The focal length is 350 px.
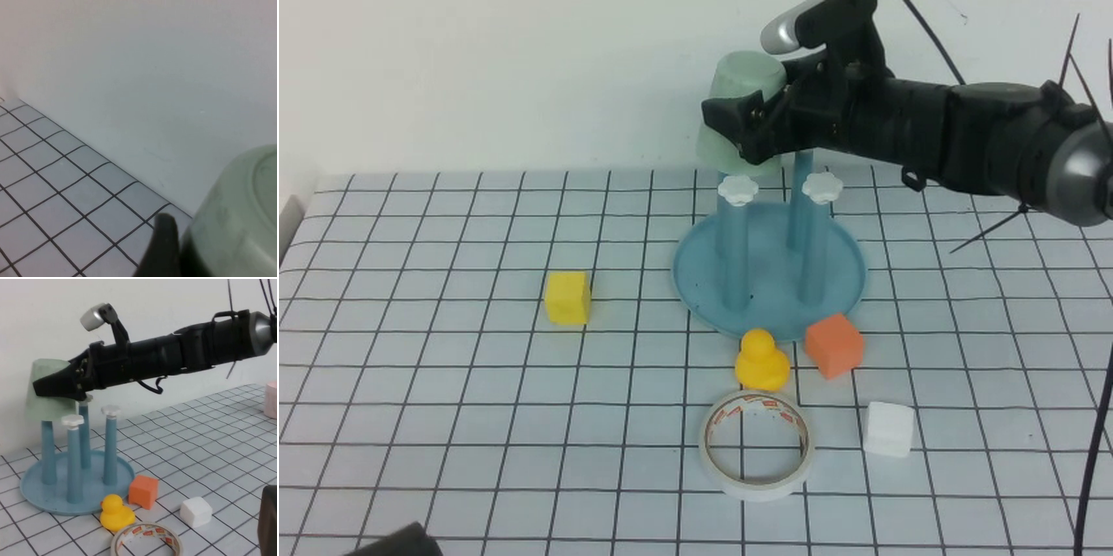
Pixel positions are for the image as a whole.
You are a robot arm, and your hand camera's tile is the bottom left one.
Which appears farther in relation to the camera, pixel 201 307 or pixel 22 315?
pixel 201 307

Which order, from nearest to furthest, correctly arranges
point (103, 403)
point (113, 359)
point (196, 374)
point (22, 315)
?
point (113, 359) → point (22, 315) → point (103, 403) → point (196, 374)

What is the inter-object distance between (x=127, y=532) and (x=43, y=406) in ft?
0.752

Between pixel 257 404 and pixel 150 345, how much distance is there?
0.706 meters

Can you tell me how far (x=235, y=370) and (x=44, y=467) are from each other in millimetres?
771

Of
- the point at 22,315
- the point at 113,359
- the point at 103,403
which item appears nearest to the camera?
the point at 113,359

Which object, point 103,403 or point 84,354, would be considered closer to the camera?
point 84,354

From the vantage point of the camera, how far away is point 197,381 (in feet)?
3.420

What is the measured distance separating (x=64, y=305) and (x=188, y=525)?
458 mm

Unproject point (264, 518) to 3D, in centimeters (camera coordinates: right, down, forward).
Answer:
(4.0, 3.2, 10.9)

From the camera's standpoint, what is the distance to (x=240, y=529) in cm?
53.0

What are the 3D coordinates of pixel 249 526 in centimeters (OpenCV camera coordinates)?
(17.2, 16.9, 53.9)

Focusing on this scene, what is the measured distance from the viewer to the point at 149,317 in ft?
2.708

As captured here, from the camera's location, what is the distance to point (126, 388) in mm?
863

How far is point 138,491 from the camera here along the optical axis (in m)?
0.562

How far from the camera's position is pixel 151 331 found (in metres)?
0.846

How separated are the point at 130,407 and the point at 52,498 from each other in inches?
14.76

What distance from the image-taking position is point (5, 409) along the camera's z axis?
26.77 inches

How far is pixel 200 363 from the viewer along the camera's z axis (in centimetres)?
46.6

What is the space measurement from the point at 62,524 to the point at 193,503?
20.0cm

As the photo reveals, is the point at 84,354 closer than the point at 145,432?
Yes

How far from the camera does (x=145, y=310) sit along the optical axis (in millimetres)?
810

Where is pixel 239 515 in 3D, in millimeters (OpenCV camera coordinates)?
(163, 159, 560)
